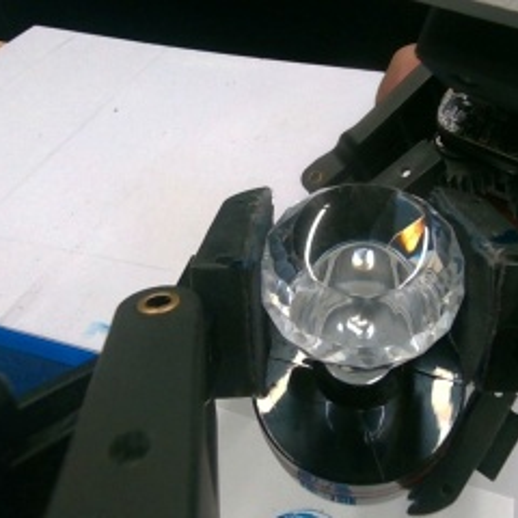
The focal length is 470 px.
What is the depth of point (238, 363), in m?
0.084
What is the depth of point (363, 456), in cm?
10.3
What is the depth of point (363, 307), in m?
0.083
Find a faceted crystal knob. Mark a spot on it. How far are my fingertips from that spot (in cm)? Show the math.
Where the fingertips would meet: at (349, 239), depth: about 10.8 cm
Faceted crystal knob: at (363, 262), depth: about 8.8 cm
Ahead = object depth - fingertip depth = 8.8 - 10.8 = -2.0 cm
Right of the fingertips: about 0.2 cm
Down from the fingertips: about 0.5 cm
Straight-line distance = sqrt(ahead^2 + right^2 + down^2) = sqrt((-2.0)^2 + 0.2^2 + 0.5^2) = 2.1 cm
